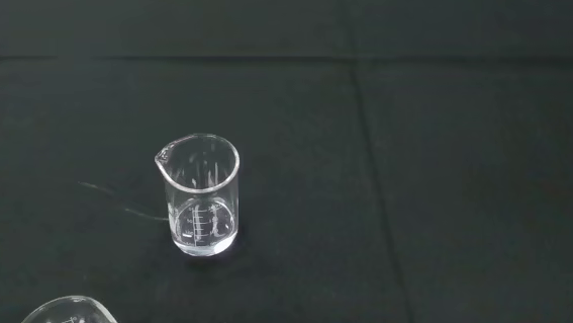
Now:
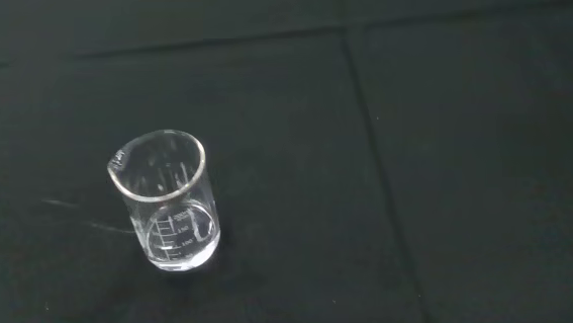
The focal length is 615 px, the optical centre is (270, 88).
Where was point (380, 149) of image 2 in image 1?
[380, 171]
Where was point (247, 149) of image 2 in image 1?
[263, 158]
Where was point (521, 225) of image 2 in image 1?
[496, 248]
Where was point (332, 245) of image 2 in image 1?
[335, 248]
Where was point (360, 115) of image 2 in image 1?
[364, 139]
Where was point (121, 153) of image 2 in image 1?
[167, 148]
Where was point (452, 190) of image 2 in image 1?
[439, 213]
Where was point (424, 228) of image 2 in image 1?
[414, 242]
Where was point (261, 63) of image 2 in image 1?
[279, 82]
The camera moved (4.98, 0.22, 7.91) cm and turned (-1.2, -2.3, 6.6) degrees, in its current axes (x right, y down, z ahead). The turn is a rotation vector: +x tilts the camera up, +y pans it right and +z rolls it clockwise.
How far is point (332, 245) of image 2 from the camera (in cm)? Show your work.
Same point in image 1: (335, 248)
Lens distortion: small
Corrected for the turn = (335, 248) rotated by (1.2, 2.3, -6.6) degrees = (377, 225)
Parallax in x = 377 − 332 = 45 px
Pixels from centre = 377 − 270 = 107 px
Depth = (focal length × move right − pixels from centre × move ahead) ÷ parallax = (615 × 4.98 − 107 × 7.91) ÷ 45 = (3062.7 − 846.37) ÷ 45 = 2216.33 ÷ 45 = 49.3 cm
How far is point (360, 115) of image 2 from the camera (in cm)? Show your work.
Same point in image 1: (364, 139)
Lens distortion: small
Corrected for the turn = (364, 139) rotated by (1.2, 2.3, -6.6) degrees = (394, 114)
Parallax in x = 394 − 360 = 34 px
Pixels from centre = 394 − 270 = 124 px
Depth = (focal length × move right − pixels from centre × move ahead) ÷ parallax = (615 × 4.98 − 124 × 7.91) ÷ 34 = (3062.7 − 980.84) ÷ 34 = 2081.86 ÷ 34 = 61.2 cm
